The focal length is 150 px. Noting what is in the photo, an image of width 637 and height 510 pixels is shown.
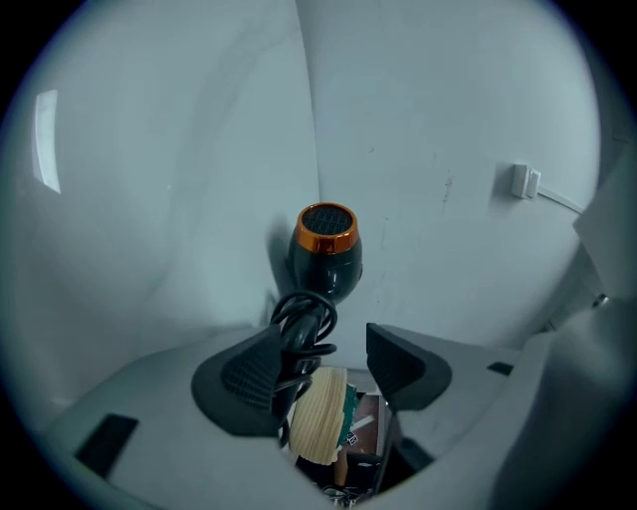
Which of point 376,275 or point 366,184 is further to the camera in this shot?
point 376,275

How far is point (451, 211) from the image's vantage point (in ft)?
0.98

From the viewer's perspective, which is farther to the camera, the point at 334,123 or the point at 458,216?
the point at 458,216

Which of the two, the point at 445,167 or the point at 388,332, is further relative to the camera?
the point at 445,167

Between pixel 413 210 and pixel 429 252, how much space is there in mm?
136

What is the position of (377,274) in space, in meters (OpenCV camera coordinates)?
(0.173, 0.063, 0.432)

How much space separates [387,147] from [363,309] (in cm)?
49.6

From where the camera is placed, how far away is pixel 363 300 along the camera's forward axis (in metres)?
0.49

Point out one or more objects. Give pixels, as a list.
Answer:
- dryer (324,249)
- wall socket (519,181)
- cord coil (304,324)

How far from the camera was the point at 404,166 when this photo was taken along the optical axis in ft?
0.91

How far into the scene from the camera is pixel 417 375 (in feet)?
0.15

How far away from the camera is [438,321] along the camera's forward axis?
1.603ft

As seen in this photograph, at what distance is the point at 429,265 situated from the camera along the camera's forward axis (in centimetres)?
38.5

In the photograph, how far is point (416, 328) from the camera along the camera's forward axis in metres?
0.53

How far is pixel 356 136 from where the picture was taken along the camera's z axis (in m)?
0.27

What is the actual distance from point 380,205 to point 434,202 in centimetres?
13.6

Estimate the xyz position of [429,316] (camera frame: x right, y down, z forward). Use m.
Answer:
(0.425, 0.244, 0.483)

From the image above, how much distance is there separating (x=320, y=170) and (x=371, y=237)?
0.681 feet
